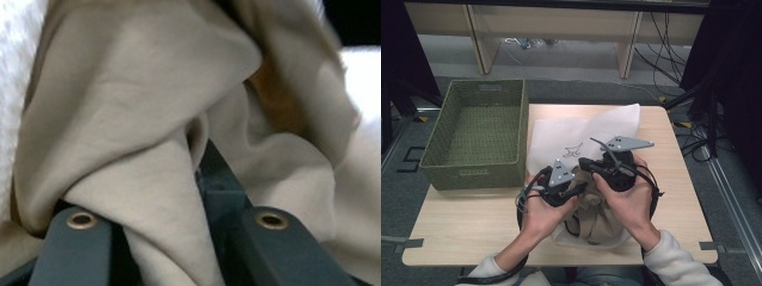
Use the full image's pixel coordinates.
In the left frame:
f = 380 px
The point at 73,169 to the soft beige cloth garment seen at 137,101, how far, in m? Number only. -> 0.018
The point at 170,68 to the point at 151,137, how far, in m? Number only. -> 0.014
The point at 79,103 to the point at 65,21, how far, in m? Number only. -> 0.016
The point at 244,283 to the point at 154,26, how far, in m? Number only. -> 0.050
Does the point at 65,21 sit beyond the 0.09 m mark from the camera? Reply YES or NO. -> NO
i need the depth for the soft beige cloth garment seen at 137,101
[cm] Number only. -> 7.2
